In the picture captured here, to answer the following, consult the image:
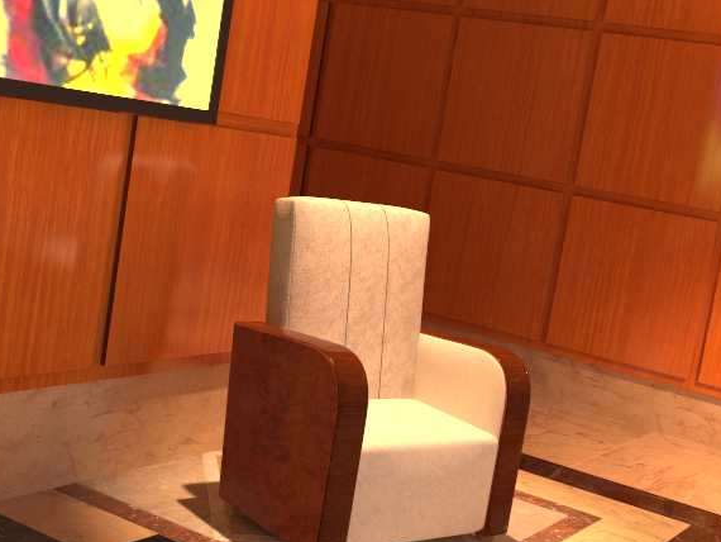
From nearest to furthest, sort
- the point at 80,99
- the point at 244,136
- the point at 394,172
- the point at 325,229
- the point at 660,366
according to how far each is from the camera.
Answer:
the point at 80,99 → the point at 325,229 → the point at 244,136 → the point at 660,366 → the point at 394,172

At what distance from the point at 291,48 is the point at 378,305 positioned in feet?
3.16

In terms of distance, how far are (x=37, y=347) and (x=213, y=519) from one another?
0.70 meters

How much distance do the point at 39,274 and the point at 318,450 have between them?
0.91 metres

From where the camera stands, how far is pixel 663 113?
5.20m

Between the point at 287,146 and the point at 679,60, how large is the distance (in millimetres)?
2201

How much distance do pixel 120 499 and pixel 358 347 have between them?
2.73ft

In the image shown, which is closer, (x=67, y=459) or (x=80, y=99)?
(x=80, y=99)

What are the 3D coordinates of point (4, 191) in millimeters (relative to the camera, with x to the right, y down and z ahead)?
(-919, -205, 3021)

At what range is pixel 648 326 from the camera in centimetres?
526

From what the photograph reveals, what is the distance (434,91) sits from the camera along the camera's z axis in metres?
5.90

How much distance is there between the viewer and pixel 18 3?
9.39 feet

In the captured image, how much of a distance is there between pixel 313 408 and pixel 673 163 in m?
2.80

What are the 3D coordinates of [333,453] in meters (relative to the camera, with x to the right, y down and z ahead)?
(-0.07, 0.48, 2.97)

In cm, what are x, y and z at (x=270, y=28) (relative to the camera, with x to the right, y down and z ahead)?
(-29, -79, 373)

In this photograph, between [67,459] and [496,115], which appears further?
[496,115]

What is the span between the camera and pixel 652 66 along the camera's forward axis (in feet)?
17.1

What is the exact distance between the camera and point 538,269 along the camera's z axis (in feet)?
18.3

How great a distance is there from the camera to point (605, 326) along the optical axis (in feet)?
17.6

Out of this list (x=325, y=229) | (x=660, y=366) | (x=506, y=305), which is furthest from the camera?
(x=506, y=305)

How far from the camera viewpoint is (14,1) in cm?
285

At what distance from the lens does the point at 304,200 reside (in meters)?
3.37
